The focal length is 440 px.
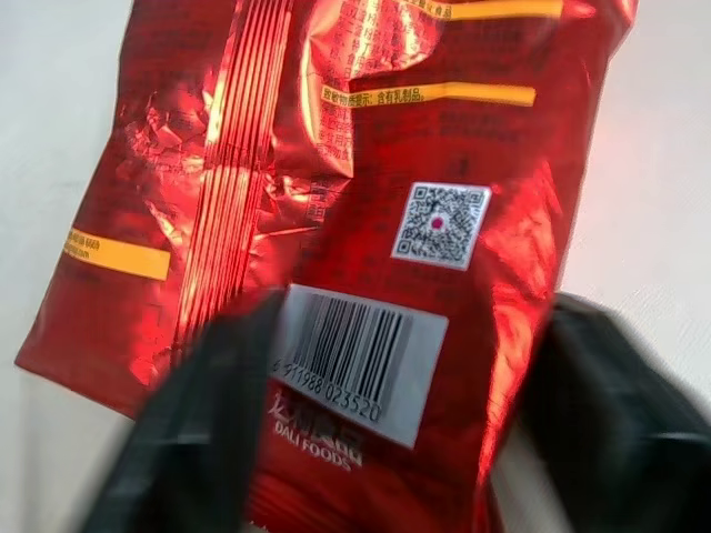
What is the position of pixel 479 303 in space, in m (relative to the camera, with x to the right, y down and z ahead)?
(0.021, 0.006, 0.072)

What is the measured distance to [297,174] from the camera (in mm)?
106

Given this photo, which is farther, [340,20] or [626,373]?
[340,20]

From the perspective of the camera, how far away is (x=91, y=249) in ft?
0.35

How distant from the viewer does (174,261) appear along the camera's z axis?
10.3 cm

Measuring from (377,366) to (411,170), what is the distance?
40mm

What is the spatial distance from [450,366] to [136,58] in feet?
0.37

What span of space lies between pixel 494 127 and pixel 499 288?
32 millimetres

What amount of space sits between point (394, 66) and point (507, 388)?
0.246 feet

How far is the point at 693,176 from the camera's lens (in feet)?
0.33

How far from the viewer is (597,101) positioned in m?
0.08

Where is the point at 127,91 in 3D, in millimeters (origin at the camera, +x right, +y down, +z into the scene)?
(-59, -47, 116)

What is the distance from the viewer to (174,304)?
10.2 centimetres

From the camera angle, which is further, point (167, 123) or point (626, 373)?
point (167, 123)

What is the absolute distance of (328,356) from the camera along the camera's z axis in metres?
0.09

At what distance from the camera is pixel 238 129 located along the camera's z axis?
10.5cm

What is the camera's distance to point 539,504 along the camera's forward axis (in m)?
0.08

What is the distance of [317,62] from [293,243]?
4.4cm

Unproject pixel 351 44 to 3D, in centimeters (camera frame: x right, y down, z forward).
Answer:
(0.1, -5.2, 10.3)

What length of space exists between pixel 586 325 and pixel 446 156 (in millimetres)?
40
